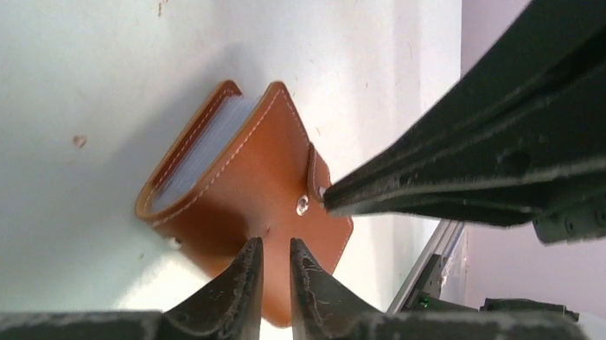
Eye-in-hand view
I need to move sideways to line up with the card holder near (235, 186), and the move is 1.4 cm to the left.
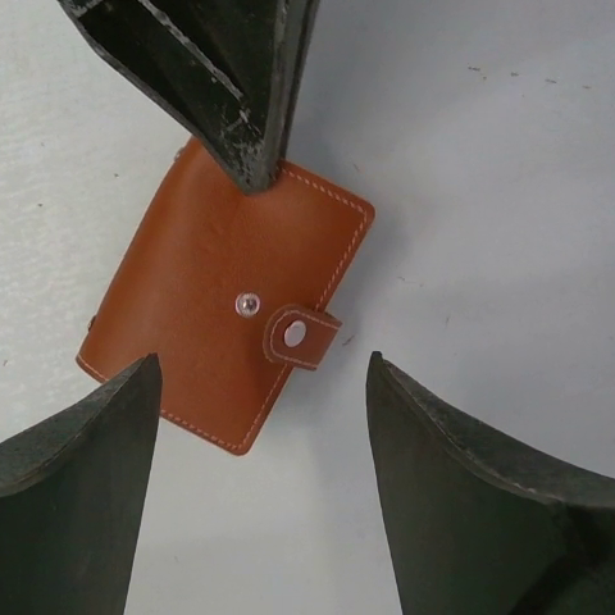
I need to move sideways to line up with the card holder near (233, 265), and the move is 1.0 cm to the left.
